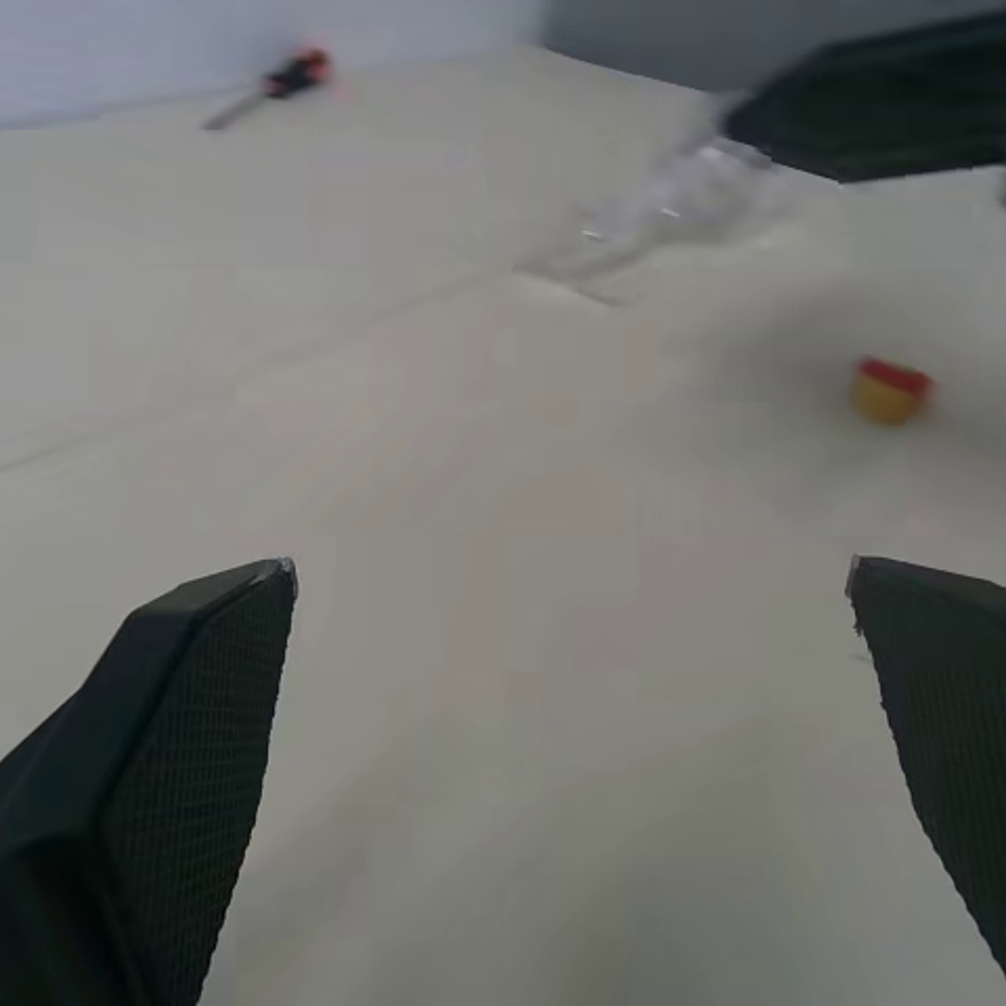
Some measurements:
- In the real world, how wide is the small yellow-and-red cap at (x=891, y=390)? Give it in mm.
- 27 millimetres.
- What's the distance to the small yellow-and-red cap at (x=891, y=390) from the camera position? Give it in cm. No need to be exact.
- 31 centimetres.
